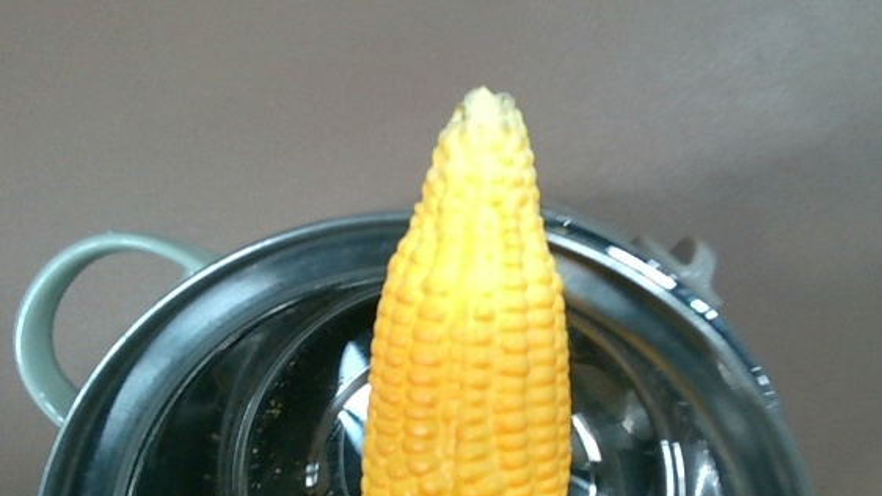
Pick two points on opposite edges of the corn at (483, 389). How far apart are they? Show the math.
True size ≈ 3.9 cm
Edge pixels: (371, 389), (568, 389)
Size in the image = 568 - 371 = 197 px
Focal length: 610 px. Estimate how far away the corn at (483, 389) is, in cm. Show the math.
Depth = focal length * true size / size in the image = 610 * 3.9 / 197 = 12.1 cm
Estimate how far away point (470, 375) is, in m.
0.11
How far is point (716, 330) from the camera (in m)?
0.16
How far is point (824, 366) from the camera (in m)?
0.29
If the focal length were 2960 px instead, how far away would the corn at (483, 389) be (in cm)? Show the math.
Depth = focal length * true size / size in the image = 2960 * 3.9 / 197 = 58.6 cm
